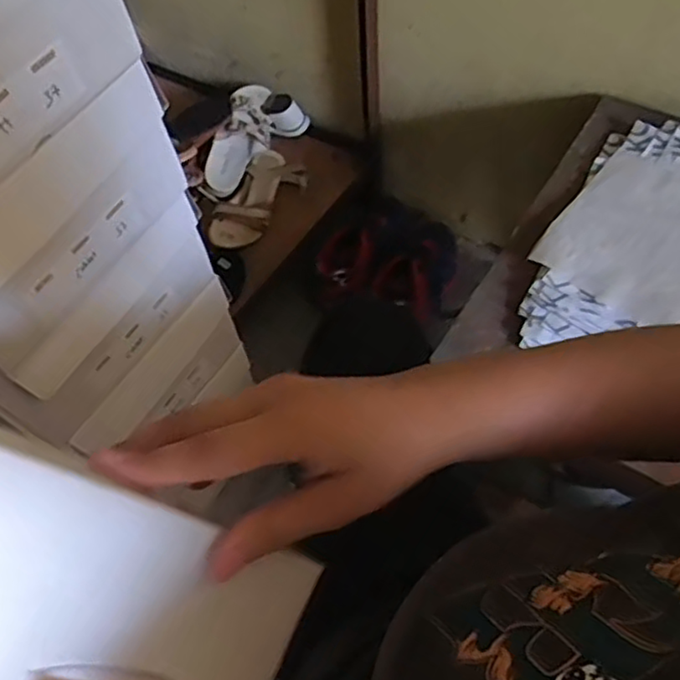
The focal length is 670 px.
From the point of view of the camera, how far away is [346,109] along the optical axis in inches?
46.77

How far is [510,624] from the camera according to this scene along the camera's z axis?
25.7 cm

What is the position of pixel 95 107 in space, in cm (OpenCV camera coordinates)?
(-12.7, -12.0, 34.6)

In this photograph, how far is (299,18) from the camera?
1106 mm

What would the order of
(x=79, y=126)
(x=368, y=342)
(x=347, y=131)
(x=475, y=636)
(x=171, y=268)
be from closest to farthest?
(x=475, y=636), (x=79, y=126), (x=171, y=268), (x=368, y=342), (x=347, y=131)

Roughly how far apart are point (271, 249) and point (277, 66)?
1.153 feet

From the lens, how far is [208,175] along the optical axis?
1.16 meters

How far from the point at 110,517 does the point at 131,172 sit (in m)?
0.23

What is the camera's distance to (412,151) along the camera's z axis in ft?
3.95

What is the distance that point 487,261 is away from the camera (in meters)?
1.25

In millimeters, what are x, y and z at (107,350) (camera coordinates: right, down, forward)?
(-154, 7, 442)

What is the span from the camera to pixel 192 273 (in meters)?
0.49

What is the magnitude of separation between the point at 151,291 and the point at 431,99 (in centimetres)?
79.9

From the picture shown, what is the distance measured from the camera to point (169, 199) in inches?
16.75

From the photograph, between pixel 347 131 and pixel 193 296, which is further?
pixel 347 131

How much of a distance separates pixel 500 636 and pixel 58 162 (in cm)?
29.8

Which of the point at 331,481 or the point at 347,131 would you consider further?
the point at 347,131

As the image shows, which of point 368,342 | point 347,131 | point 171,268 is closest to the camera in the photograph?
point 171,268

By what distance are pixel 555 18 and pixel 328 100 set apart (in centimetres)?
39.5

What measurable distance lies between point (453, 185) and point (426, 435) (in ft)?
3.29

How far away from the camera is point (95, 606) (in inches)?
9.10

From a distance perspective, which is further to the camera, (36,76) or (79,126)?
(79,126)

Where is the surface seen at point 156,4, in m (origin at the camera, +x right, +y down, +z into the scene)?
(-0.347, -0.633, 1.259)
